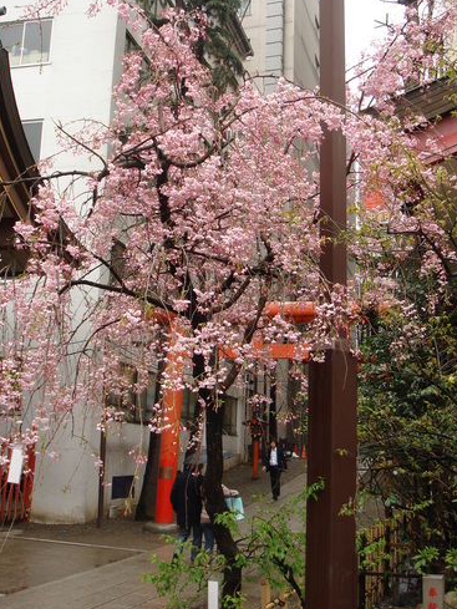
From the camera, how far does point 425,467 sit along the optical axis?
706cm

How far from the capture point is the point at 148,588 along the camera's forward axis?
9.00 meters

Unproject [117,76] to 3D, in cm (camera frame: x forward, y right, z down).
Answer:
(1680, -274, -564)

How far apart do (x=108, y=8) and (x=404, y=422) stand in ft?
46.2

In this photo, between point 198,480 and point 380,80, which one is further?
point 198,480

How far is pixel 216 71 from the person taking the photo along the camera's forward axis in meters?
16.7

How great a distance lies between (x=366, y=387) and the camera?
8424mm

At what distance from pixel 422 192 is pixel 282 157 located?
1.40m

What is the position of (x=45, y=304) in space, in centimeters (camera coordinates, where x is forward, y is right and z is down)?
(599, -160, 0)

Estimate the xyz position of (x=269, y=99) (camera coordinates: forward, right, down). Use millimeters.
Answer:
(6573, 396, -1979)

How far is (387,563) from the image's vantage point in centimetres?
824

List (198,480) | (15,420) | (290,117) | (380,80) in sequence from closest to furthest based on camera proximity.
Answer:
(15,420), (290,117), (380,80), (198,480)

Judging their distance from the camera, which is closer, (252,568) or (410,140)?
(410,140)

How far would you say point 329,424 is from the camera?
182 inches

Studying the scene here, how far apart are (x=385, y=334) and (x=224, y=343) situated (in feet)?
10.1

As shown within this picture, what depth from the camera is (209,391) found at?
19.5 ft

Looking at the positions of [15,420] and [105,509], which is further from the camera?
[105,509]

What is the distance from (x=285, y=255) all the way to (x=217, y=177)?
1.13 meters

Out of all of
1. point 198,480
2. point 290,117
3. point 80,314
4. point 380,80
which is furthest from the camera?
point 80,314

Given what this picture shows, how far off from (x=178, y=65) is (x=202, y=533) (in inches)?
240

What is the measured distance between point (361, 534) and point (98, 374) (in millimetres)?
2909

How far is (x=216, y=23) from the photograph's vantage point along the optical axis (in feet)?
58.0

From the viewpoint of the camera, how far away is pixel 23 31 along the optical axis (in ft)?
58.9
